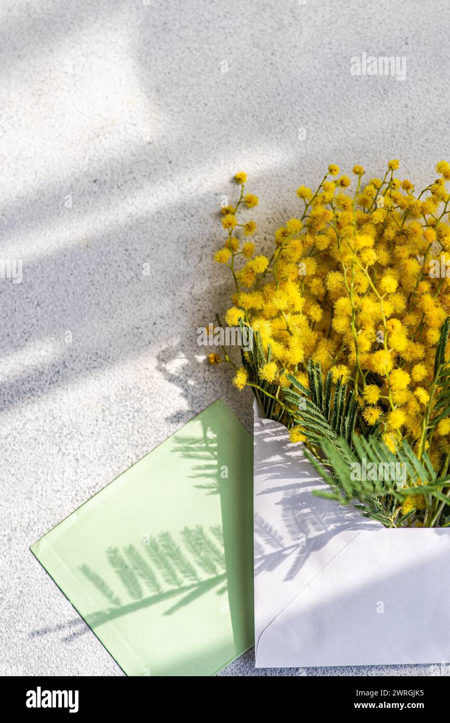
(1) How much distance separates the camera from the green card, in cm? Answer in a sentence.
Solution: The z-distance from the camera to the green card is 30.6 cm.
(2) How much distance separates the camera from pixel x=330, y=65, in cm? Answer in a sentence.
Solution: The z-distance from the camera to pixel x=330, y=65 is 33.1 cm.
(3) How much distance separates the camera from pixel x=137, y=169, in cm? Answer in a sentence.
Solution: The z-distance from the camera to pixel x=137, y=169 is 32.6 cm.
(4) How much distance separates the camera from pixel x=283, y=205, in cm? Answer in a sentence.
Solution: The z-distance from the camera to pixel x=283, y=205 is 32.5 cm.
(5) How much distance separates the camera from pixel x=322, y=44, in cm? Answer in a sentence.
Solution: The z-distance from the camera to pixel x=322, y=44 is 33.2 cm.
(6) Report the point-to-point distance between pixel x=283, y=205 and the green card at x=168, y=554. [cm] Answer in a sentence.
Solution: A string stretched from pixel x=283, y=205 to the green card at x=168, y=554 would measure 16.5 cm.
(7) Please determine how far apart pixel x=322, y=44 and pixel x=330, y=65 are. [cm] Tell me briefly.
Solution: Straight-line distance, pixel x=322, y=44 to pixel x=330, y=65: 1.1 cm.
